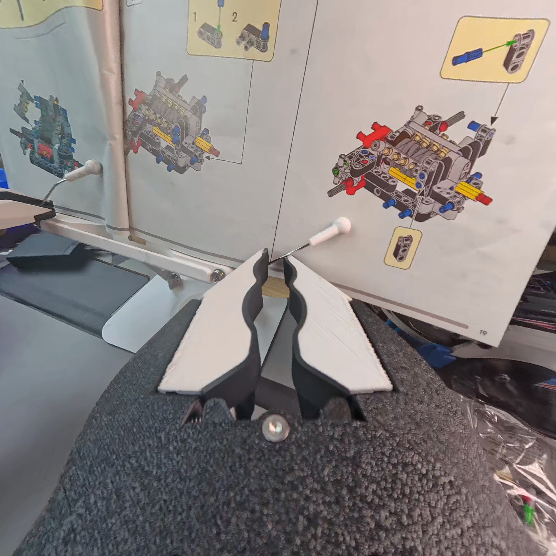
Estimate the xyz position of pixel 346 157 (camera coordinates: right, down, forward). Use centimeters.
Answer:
(3.7, -6.6, 12.8)

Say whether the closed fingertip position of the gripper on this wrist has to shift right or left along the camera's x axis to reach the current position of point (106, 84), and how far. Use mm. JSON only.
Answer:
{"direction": "left", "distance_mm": 110}

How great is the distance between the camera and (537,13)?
98 mm

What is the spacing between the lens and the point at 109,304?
13.89 inches

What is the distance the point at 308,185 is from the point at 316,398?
4.41 inches

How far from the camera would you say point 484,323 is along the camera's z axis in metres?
0.127

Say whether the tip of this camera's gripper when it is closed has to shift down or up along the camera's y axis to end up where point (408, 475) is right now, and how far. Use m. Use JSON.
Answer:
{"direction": "down", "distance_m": 0.052}

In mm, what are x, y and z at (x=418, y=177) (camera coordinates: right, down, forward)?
(74, -53, 123)

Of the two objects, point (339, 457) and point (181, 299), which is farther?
point (181, 299)

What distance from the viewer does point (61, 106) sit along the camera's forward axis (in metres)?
0.176

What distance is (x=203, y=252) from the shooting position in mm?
168

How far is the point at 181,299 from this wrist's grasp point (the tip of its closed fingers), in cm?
25.1

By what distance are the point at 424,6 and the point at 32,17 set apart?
0.247 meters

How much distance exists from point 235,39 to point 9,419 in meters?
0.392

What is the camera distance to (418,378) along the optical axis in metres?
0.067

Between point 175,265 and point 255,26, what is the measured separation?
0.146 m

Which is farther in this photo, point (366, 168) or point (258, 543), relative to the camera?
point (366, 168)

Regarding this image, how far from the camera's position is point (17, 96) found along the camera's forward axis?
0.194 metres

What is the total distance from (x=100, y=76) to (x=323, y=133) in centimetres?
14.8

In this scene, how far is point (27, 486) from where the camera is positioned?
0.205m

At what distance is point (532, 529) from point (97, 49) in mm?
459

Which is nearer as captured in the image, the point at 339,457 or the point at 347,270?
the point at 339,457

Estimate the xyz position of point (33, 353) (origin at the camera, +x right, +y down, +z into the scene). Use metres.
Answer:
(-0.307, 0.095, 0.293)

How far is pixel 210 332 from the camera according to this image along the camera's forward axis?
3.18 inches

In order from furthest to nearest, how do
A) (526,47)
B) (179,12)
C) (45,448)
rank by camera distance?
1. (45,448)
2. (179,12)
3. (526,47)

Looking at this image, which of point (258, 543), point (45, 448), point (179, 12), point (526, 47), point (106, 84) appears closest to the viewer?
point (258, 543)

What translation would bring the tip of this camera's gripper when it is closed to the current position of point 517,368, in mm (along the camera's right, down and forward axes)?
(215, 96, 57)
